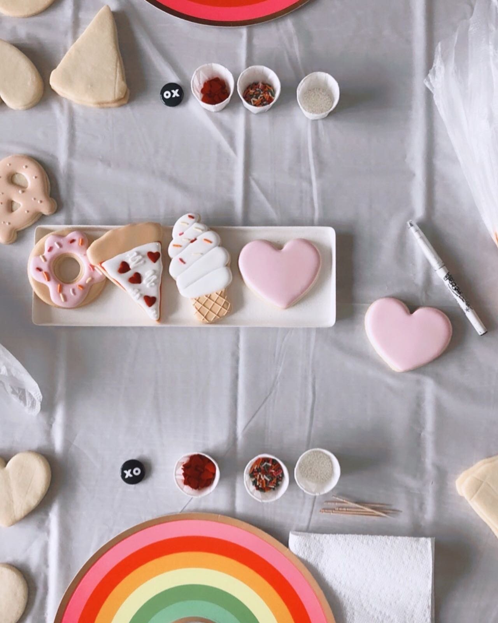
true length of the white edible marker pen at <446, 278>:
0.13 m.
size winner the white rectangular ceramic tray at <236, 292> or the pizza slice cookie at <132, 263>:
The white rectangular ceramic tray.
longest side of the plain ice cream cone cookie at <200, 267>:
0.11 m.
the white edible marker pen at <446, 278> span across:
0.01 m.
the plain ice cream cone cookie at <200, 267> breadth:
0.06 m.
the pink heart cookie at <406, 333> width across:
0.08 m.
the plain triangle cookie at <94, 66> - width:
0.06 m.
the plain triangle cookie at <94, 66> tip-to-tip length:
0.10 m.
